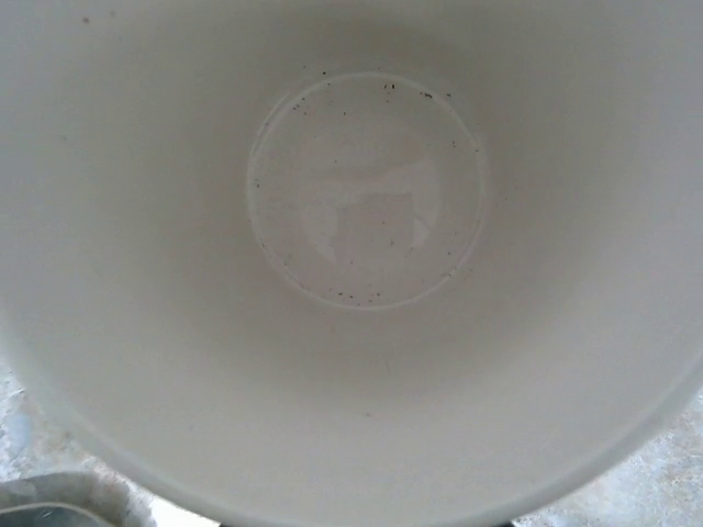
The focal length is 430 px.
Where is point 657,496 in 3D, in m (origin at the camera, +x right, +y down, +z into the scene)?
(0.133, 0.102, 0.187)

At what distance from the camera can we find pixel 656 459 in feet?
0.61

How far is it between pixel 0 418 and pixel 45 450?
2.3cm

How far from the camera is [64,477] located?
0.600ft

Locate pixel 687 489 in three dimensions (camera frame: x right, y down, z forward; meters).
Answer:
(0.145, 0.099, 0.187)

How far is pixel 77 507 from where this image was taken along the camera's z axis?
0.17m

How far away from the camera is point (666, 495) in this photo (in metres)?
0.19

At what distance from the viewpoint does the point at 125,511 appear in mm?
184

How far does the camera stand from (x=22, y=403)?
18.0cm

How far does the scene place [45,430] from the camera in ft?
0.59

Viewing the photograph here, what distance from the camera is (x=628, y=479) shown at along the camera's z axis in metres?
0.19

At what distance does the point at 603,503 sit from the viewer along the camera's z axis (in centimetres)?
18.7

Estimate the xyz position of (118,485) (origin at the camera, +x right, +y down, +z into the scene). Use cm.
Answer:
(-10.3, 9.6, 18.3)
